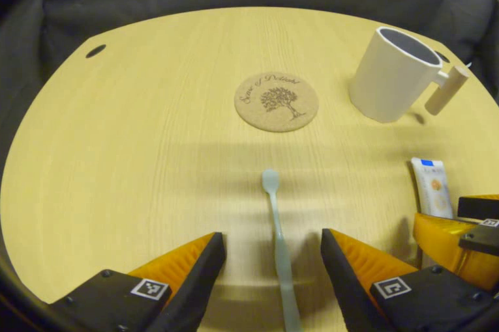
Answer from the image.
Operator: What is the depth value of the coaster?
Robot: 23.2 cm
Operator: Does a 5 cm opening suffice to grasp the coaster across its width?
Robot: No
